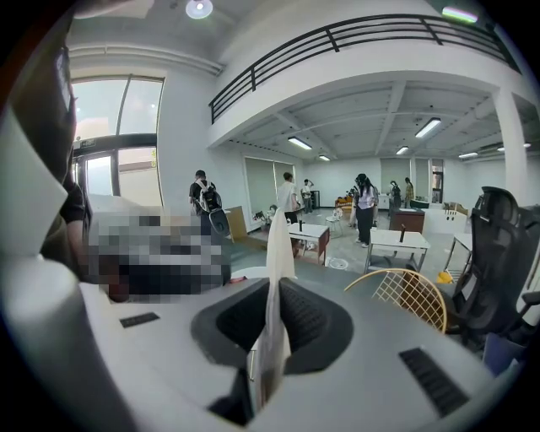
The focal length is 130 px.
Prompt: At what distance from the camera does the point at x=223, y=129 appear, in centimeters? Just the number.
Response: 233.1

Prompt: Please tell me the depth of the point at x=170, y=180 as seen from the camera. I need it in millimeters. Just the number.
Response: 2393

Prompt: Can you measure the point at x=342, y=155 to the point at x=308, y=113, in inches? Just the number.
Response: 166.5

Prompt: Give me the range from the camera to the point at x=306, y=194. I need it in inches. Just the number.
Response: 232.9

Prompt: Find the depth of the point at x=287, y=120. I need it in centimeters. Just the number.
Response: 220.4

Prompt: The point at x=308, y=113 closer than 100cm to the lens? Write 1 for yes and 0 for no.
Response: 0

